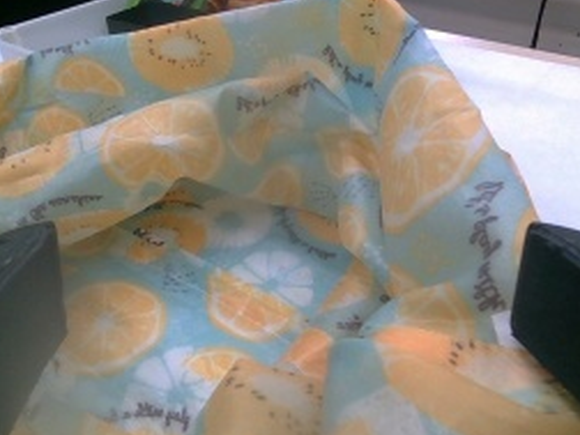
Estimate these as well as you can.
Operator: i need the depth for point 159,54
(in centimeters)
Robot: roughly 21.0 cm
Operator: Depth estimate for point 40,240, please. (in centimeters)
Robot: roughly 8.2 cm
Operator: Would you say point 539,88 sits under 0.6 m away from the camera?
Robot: yes
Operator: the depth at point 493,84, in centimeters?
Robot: roughly 39.7 cm
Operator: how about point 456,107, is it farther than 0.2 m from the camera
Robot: no
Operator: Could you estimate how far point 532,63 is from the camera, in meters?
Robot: roughly 0.424 m
